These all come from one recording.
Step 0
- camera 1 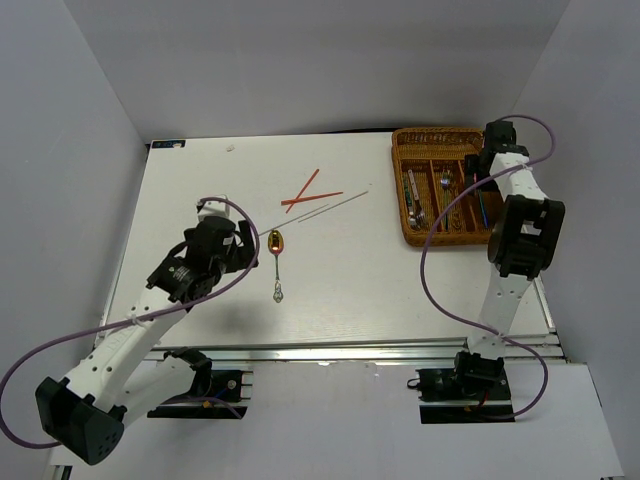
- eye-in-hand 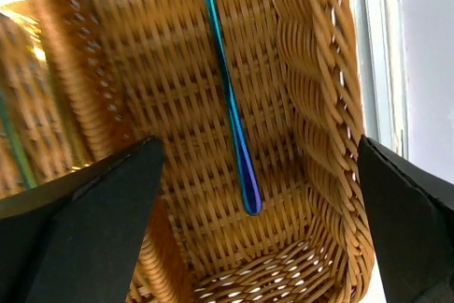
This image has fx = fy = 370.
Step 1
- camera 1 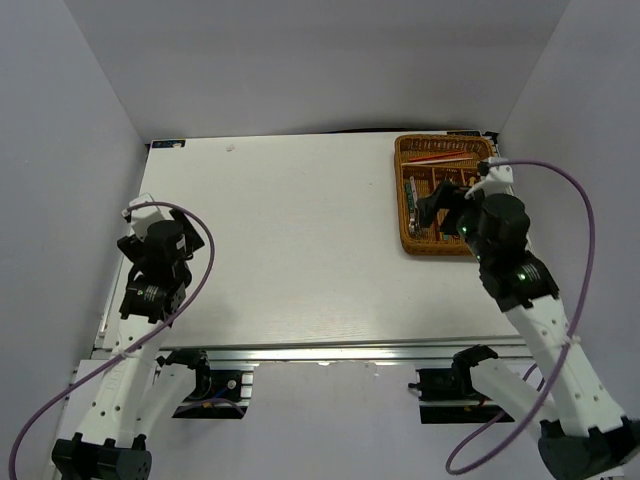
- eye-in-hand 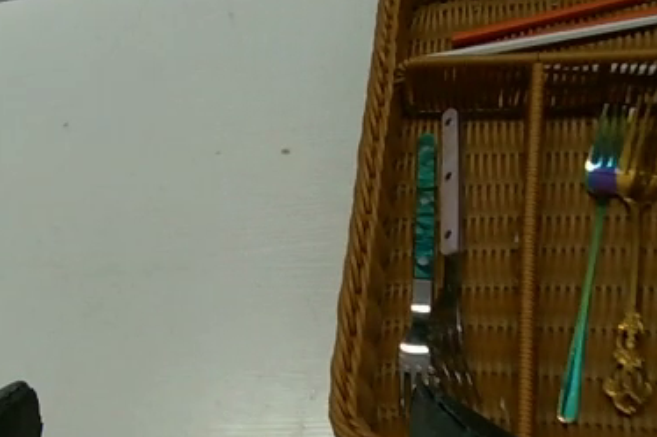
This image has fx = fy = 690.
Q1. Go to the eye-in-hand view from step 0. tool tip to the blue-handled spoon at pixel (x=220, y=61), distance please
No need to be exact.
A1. 57 mm.

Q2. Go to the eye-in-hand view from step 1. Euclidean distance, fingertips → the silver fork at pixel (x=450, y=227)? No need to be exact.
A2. 338 mm.

